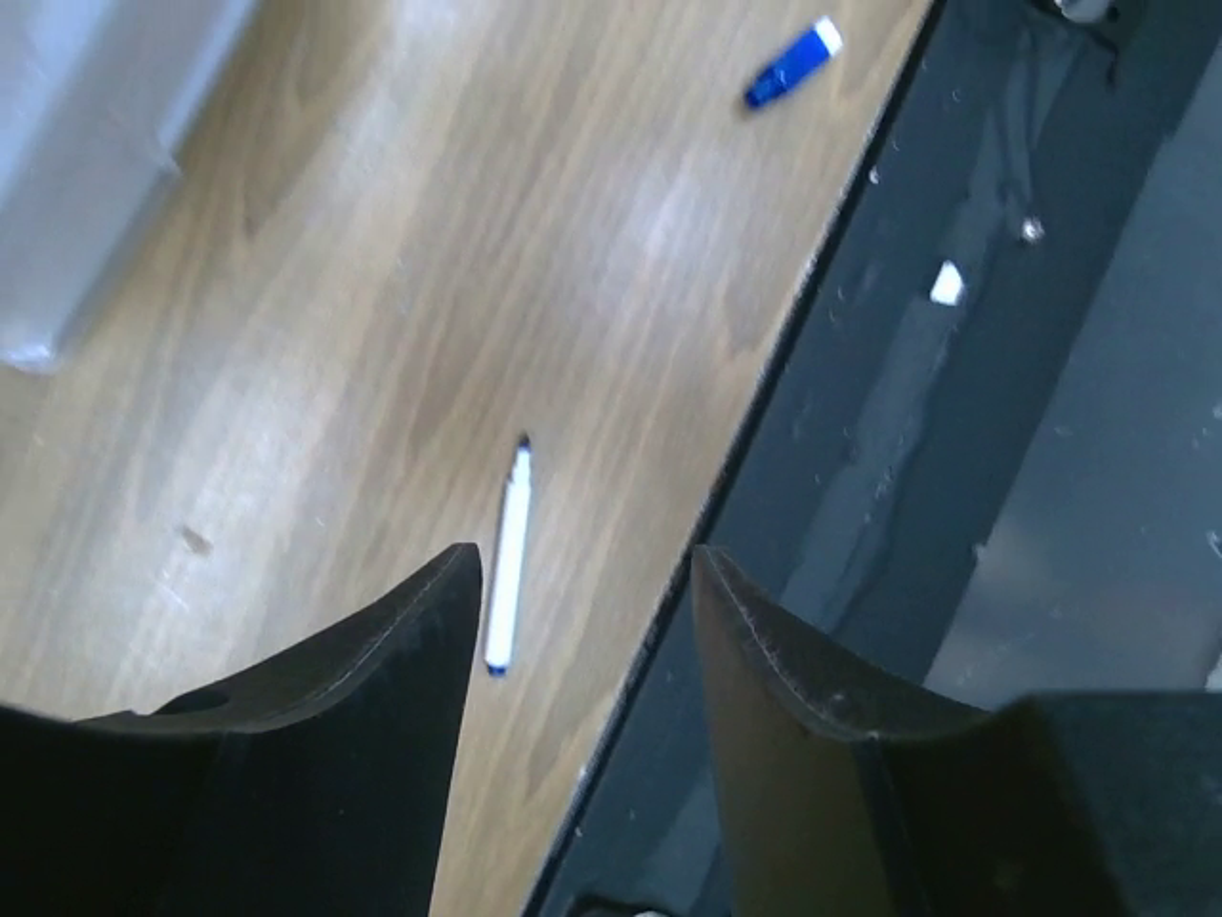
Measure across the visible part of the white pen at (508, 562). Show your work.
Physical size ≈ 8.8 cm
Edges: (495, 675), (524, 436)
Apparent size = sqrt((524 - 495)^2 + (675 - 436)^2) = 241 px
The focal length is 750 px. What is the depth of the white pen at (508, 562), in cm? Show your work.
Distance from the camera = focal length * physical size / apparent size = 750 * 8.8 / 241 = 27.4 cm
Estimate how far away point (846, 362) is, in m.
0.302
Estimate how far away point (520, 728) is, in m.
0.286
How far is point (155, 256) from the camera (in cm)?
23.2
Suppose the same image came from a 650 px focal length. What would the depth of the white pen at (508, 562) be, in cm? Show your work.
Distance from the camera = focal length * physical size / apparent size = 650 * 8.8 / 241 = 23.7 cm
